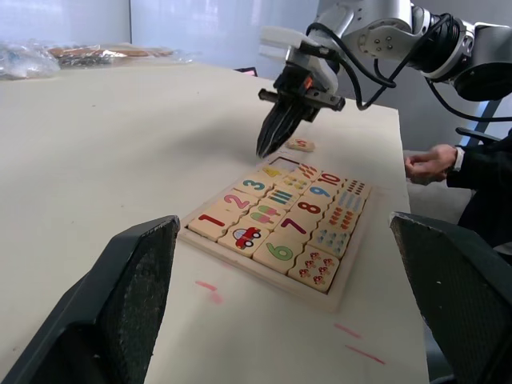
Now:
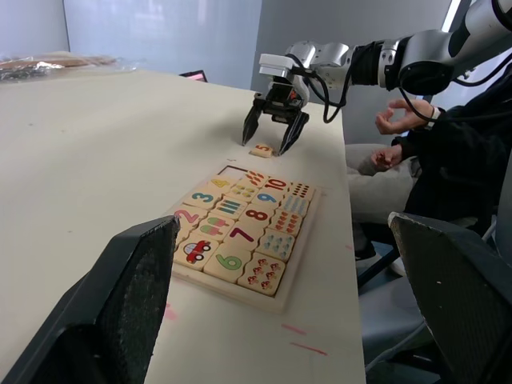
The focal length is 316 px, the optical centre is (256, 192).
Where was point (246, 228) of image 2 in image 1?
[298, 219]
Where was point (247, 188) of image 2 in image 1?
[299, 180]
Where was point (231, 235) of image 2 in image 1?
[282, 225]
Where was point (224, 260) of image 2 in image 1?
[274, 249]
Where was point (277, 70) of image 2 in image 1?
moved
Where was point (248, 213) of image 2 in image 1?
[300, 205]
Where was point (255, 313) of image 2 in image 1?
[306, 308]
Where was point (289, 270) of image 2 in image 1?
[343, 267]
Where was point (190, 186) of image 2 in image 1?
[240, 173]
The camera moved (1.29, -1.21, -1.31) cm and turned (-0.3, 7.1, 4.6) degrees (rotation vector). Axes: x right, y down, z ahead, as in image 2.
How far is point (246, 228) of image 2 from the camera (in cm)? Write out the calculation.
Match in image 1: (298, 219)
Lens distortion: small
Corrected for the turn = (298, 219) rotated by (0.3, -7.1, -4.6) degrees = (261, 215)
Disparity in x = 261 - 246 = 15 px
Pixels from centre = 261 - 256 = 5 px
Depth = (focal length * move right - pixels from centre * move ahead) / disparity = (316 * 1.29 - 5 * (-1.31)) / 15 = (407.64 - (-6.55)) / 15 = 414.19 / 15 = 27.6 cm
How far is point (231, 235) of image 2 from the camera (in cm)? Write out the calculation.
Match in image 1: (282, 225)
Lens distortion: small
Corrected for the turn = (282, 225) rotated by (0.3, -7.1, -4.6) degrees = (245, 223)
Disparity in x = 245 - 231 = 14 px
Pixels from centre = 245 - 256 = -11 px
Depth = (focal length * move right - pixels from centre * move ahead) / disparity = (316 * 1.29 - (-11) * (-1.31)) / 14 = (407.64 - 14.41) / 14 = 393.23 / 14 = 28.1 cm
